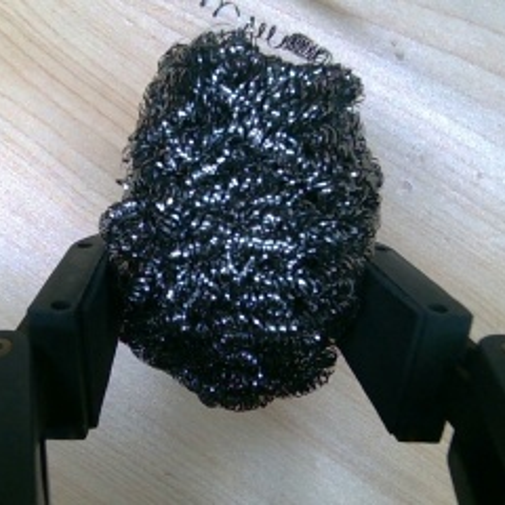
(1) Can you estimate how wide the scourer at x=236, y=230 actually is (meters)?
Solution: About 0.046 m
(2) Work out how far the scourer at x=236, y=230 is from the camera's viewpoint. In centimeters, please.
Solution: About 7.6 cm
